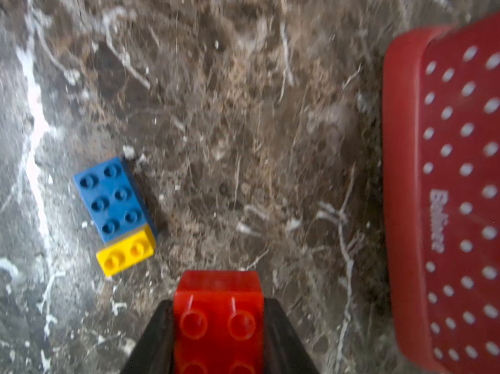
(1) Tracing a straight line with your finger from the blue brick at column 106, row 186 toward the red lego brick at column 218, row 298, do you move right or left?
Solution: right
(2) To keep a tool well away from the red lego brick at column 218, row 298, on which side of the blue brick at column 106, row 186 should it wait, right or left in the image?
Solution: left
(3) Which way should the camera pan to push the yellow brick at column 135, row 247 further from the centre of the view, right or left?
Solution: right
